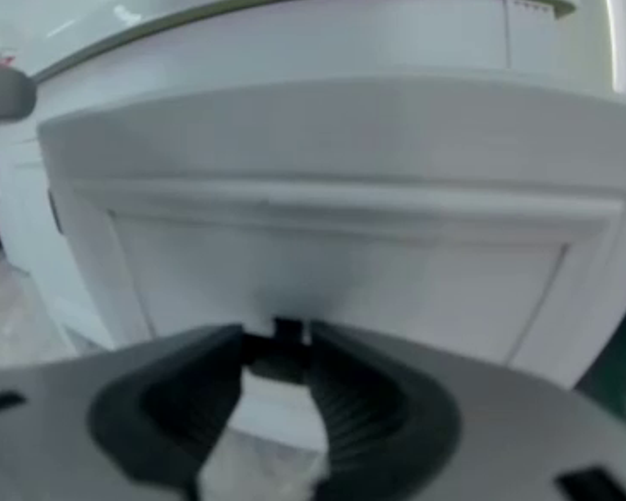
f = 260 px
<question>what is distance of pixel column 223, row 54 to the camera
Measure in mm. Answer in JSON.</question>
<answer>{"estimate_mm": 188}</answer>
<question>what is distance of pixel column 64, row 328 to the camera
Measure in mm. Answer in JSON.</question>
<answer>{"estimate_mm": 558}</answer>
<question>what is distance of pixel column 244, row 67 to the camera
Measure in mm. Answer in JSON.</question>
<answer>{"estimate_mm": 193}</answer>
<question>what is distance of pixel column 103, row 43 to the camera
Measure in mm. Answer in JSON.</question>
<answer>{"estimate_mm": 178}</answer>
<question>what is distance of pixel column 71, row 275 to the camera
Measure in mm. Answer in JSON.</question>
<answer>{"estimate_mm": 414}</answer>
<question>what is distance of pixel column 120, row 78 to the camera
Measure in mm. Answer in JSON.</question>
<answer>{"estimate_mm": 210}</answer>
<question>Depth estimate for pixel column 110, row 83, please. Measure in mm. Answer in JSON.</question>
<answer>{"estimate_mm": 215}</answer>
